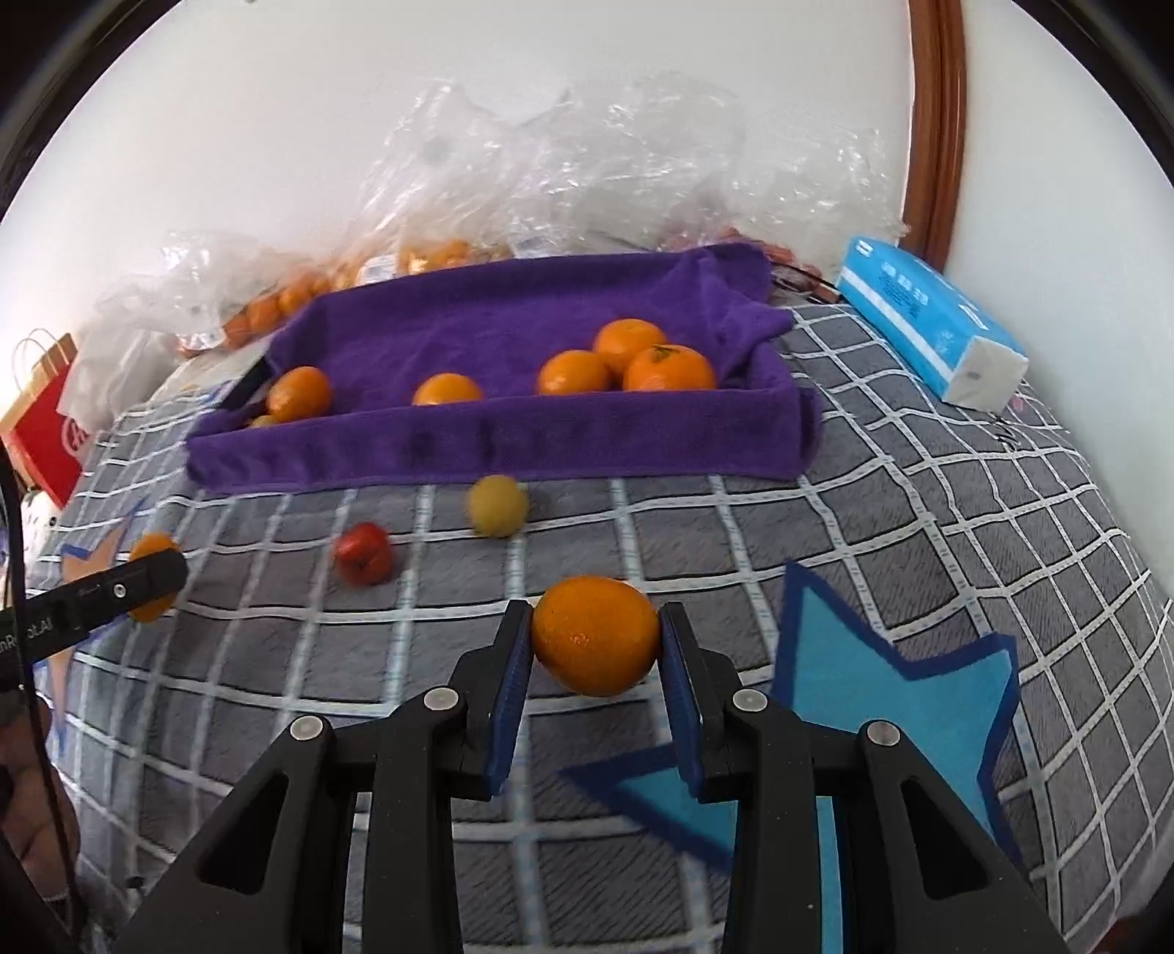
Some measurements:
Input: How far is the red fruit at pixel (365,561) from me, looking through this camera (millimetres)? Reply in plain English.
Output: From the lens, the red fruit at pixel (365,561) is about 153 mm away.
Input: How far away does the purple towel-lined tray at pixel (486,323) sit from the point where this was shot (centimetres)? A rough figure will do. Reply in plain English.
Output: From the lens, the purple towel-lined tray at pixel (486,323) is about 30 cm away.
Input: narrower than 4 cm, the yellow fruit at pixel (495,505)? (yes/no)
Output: Yes
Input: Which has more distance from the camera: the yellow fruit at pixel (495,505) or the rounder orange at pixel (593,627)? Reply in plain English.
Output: Between the rounder orange at pixel (593,627) and the yellow fruit at pixel (495,505), the one lying at greater depth is the yellow fruit.
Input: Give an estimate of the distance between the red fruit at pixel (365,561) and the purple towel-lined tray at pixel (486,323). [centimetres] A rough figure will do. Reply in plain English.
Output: Taking depth into account, the red fruit at pixel (365,561) and the purple towel-lined tray at pixel (486,323) are 21 cm apart.
